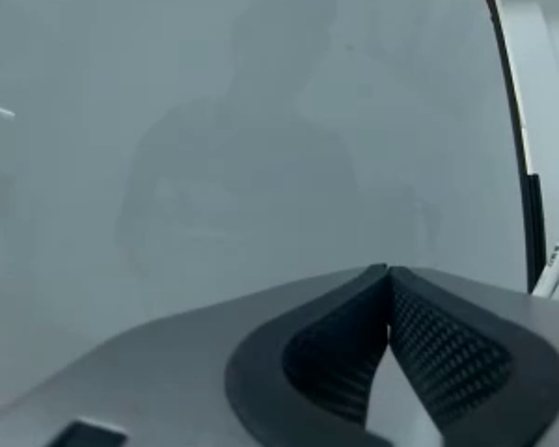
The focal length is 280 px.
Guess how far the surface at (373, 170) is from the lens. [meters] 0.199 meters
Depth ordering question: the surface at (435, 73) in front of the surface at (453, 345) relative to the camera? nope
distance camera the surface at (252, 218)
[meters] 0.177 meters
